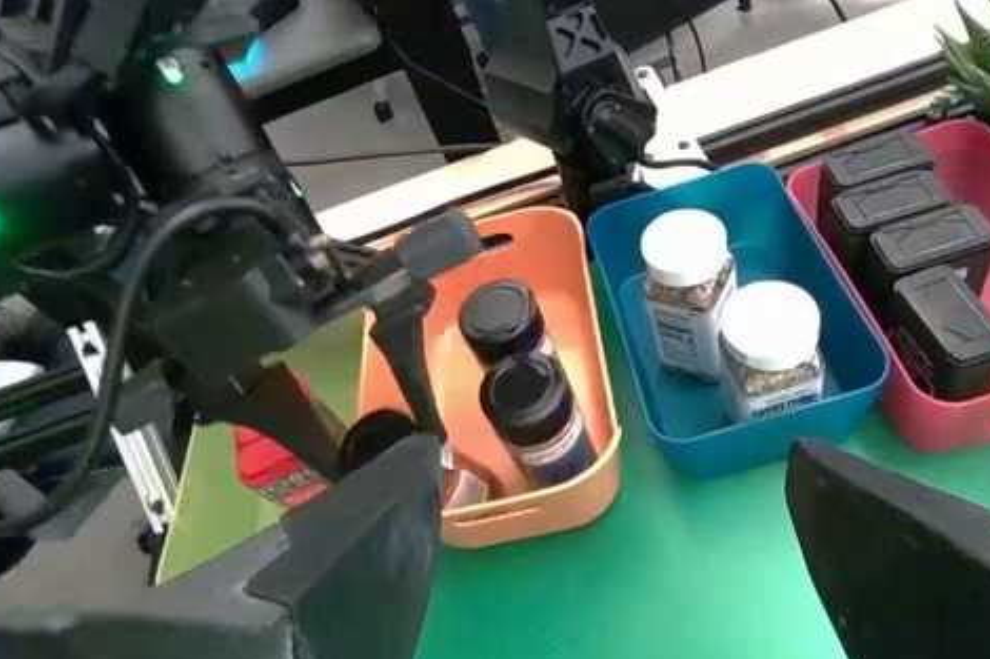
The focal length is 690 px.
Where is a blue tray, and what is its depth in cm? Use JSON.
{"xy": [710, 447], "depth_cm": 36.4}
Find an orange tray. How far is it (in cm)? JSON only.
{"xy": [542, 260], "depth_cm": 50.2}
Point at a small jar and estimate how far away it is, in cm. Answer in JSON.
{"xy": [683, 241], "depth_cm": 37.0}
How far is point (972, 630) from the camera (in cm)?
6.7
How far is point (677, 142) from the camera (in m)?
0.565
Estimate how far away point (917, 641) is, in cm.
7.5
